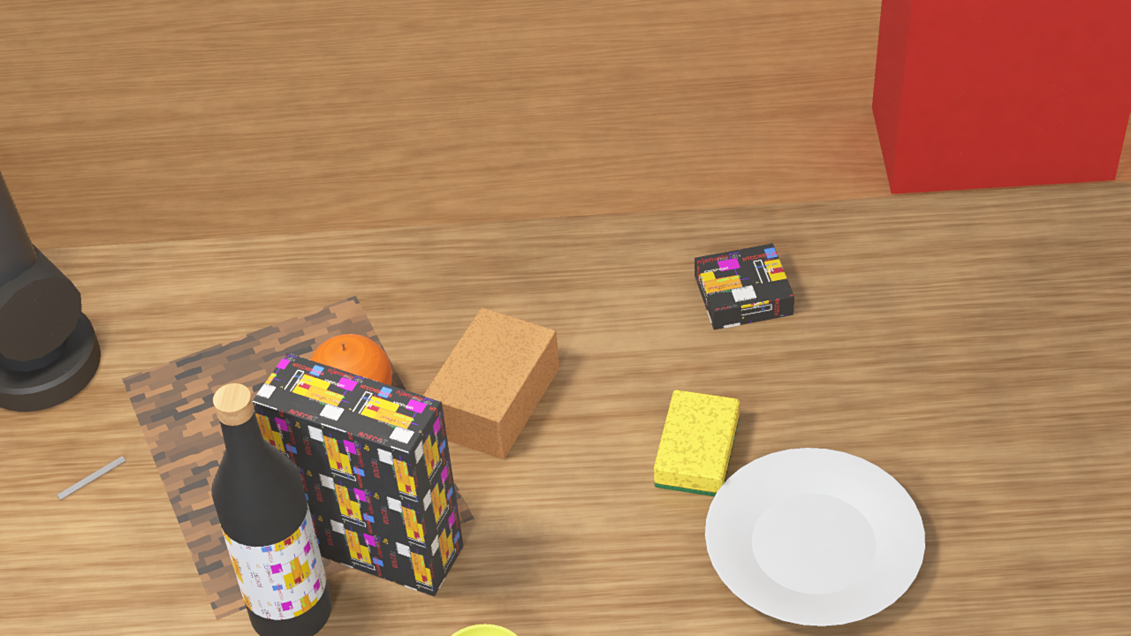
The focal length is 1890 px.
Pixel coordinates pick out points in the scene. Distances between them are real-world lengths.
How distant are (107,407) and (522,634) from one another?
0.51m

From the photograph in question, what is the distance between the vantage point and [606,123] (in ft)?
11.50

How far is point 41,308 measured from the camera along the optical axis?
183.4cm

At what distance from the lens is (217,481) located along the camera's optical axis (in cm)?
157.5

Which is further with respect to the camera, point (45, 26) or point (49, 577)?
point (45, 26)

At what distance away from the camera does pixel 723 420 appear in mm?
1818

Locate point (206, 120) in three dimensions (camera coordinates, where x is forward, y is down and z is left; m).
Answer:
(3.566, -0.373, 0.679)

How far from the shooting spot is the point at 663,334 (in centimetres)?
193.8

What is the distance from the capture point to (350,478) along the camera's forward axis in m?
1.65

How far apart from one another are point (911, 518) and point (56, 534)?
31.85 inches

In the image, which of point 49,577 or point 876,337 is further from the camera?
point 876,337

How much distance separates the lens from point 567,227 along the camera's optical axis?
2.05m

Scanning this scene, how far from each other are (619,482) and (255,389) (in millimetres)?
390

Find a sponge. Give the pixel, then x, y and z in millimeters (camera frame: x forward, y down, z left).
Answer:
(696, 442), at (1801, 119, -125)

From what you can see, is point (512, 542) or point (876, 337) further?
point (876, 337)

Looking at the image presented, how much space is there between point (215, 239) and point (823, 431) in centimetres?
70.1

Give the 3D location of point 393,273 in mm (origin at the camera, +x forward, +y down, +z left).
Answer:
(2016, -48, 184)

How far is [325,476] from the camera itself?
5.448ft
